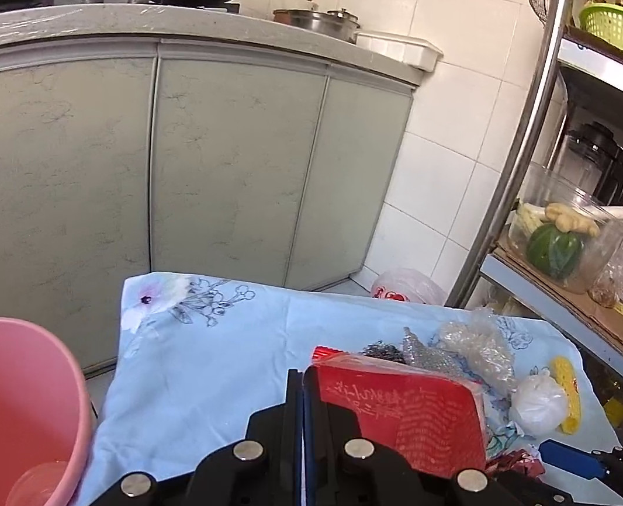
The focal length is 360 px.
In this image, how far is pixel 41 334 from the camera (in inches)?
9.37

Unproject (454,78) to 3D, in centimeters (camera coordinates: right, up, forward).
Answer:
(40.5, 50.8, 89.0)

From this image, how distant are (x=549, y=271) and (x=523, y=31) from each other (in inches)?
26.66

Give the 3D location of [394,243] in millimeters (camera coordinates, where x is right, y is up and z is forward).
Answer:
(276, 35, 1180)

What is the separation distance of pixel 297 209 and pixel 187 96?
42.2 cm

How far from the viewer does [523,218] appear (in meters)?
0.54

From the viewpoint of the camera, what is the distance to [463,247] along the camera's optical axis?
3.292ft

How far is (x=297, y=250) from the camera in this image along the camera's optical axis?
0.99 meters

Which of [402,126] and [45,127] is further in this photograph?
[402,126]

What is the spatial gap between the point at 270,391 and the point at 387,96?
883 mm

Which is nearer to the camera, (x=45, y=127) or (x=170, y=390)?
(x=170, y=390)

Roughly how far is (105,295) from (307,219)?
53.6 centimetres

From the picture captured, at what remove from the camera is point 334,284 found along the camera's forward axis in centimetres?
125.9

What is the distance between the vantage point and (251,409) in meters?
0.25

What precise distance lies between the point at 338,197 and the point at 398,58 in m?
0.44

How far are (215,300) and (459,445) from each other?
259mm

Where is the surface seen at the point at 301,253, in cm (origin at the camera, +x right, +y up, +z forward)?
(-2.7, -0.2, 101.2)

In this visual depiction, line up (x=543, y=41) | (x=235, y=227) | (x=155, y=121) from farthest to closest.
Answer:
1. (x=235, y=227)
2. (x=155, y=121)
3. (x=543, y=41)

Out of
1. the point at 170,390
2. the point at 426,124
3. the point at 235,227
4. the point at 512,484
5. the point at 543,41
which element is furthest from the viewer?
the point at 426,124

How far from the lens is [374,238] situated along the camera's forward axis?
123.4cm

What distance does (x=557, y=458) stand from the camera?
0.620ft

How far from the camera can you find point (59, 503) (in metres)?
0.13

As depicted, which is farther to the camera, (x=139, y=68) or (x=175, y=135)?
(x=175, y=135)
